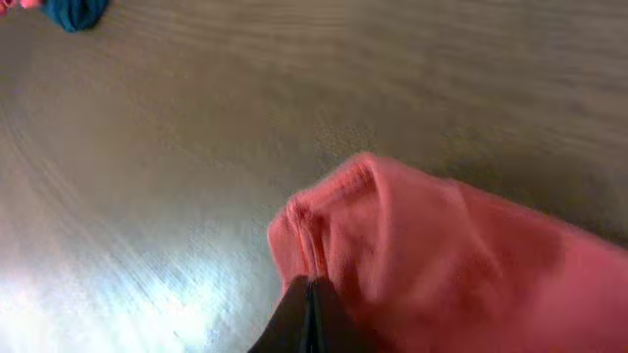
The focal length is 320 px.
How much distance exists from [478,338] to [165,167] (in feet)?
0.59

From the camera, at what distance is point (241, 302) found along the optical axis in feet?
0.46

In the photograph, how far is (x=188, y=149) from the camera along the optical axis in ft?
0.60

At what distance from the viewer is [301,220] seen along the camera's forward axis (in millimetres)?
122

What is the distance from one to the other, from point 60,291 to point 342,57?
253 mm

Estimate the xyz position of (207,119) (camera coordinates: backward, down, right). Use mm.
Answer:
(-182, -32, -59)

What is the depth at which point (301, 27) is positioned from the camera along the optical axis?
0.16 m

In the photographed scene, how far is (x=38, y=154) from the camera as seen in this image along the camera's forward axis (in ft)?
1.03

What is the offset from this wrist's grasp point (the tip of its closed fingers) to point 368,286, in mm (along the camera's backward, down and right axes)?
(-10, 2, 19)

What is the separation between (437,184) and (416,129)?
0.083 feet

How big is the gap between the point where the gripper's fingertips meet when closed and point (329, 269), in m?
0.02

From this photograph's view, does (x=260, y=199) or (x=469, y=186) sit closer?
(x=469, y=186)

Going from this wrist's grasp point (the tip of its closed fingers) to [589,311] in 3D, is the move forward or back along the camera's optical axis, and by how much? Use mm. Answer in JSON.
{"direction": "back", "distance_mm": 18}

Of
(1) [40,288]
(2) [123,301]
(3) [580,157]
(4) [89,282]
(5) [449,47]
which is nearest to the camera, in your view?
(3) [580,157]

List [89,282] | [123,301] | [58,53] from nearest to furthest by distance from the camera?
[123,301] → [89,282] → [58,53]

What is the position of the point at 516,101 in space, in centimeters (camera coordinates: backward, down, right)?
(-10.0, -2.3, 6.5)

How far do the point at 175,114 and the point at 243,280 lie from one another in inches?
4.66

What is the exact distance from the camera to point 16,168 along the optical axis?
1.119 feet

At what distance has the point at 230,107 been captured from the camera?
0.570 feet

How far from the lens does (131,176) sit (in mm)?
211

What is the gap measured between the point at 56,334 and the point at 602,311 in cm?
29.1

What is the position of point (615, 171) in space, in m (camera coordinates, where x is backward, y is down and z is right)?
(-0.084, -0.001, 0.081)

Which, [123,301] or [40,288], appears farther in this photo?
[40,288]

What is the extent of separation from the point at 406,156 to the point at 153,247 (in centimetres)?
14.9

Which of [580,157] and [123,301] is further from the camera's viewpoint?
[123,301]

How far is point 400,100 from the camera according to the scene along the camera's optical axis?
0.12m

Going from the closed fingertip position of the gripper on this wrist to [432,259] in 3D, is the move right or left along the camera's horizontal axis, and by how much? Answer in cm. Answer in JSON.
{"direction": "right", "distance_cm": 3.7}
